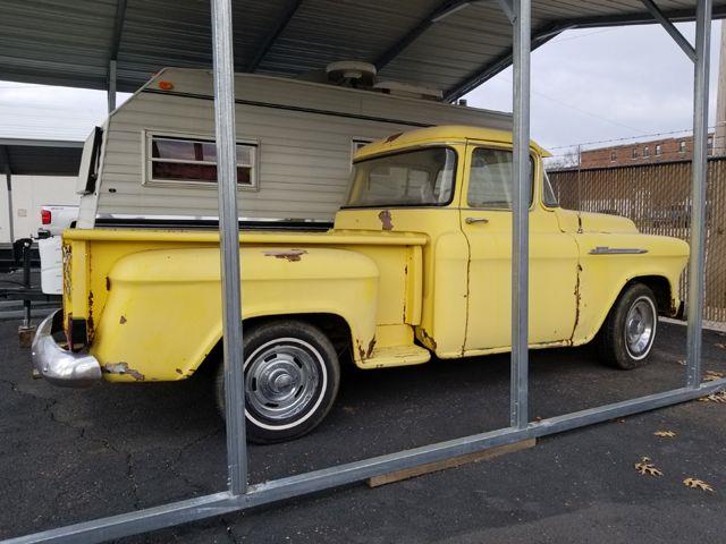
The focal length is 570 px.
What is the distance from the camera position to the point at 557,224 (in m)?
4.88

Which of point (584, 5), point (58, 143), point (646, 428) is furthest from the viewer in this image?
point (58, 143)

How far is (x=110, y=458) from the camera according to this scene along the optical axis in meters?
3.50

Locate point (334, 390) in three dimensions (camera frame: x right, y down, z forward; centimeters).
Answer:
(-19, 78, 377)

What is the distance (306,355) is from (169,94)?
4169 millimetres

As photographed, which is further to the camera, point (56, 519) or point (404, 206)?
point (404, 206)

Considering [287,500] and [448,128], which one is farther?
[448,128]

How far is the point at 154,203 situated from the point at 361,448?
13.6 ft

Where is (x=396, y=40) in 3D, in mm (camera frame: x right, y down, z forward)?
(521, -3610, 8867)

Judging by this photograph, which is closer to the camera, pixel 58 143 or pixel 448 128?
pixel 448 128

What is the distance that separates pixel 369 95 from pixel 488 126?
1.84 m

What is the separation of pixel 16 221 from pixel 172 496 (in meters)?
30.9

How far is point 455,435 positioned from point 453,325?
2.47 feet

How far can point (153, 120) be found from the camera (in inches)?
252

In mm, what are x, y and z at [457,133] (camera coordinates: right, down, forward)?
(745, -1093, 4480)

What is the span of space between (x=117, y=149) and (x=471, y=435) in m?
4.90

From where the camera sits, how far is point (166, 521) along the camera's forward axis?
2572mm

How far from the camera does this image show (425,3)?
301 inches

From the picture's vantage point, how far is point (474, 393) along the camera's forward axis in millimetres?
4754

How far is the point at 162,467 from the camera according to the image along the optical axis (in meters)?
3.37

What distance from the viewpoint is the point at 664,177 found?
826 centimetres

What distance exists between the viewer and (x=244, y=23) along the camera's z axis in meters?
8.05

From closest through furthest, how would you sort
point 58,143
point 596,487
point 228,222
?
point 228,222 < point 596,487 < point 58,143
